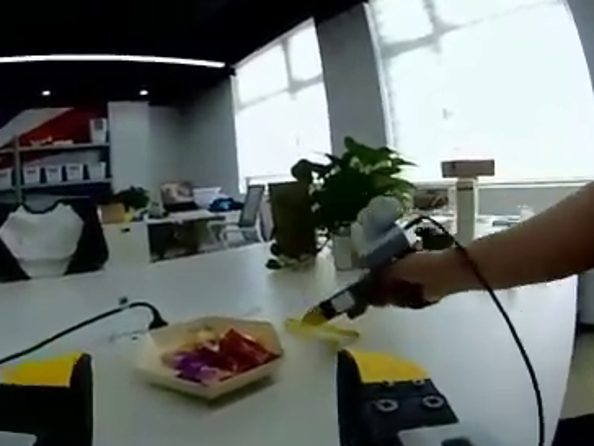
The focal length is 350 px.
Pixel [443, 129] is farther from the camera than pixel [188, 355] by 189.3 cm.
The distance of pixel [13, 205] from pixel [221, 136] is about 389.1 cm.
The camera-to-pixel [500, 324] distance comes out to 49.2 cm.
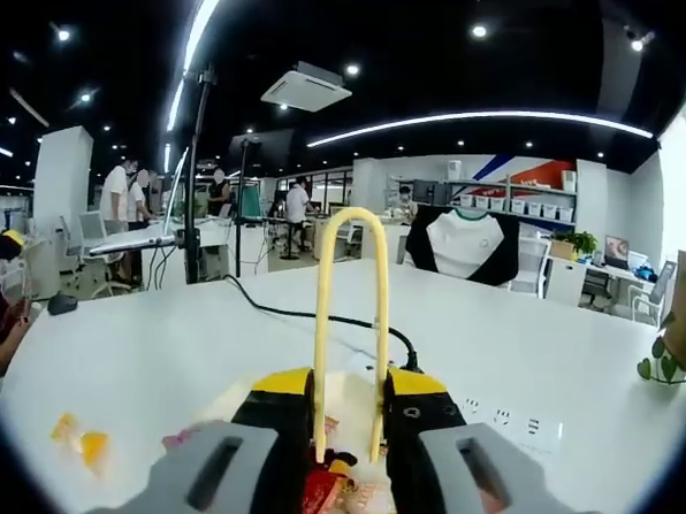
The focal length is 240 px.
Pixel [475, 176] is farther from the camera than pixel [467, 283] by 368.4 cm.
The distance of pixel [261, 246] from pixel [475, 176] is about 458.6 cm.
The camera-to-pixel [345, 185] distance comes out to 562.5 cm.
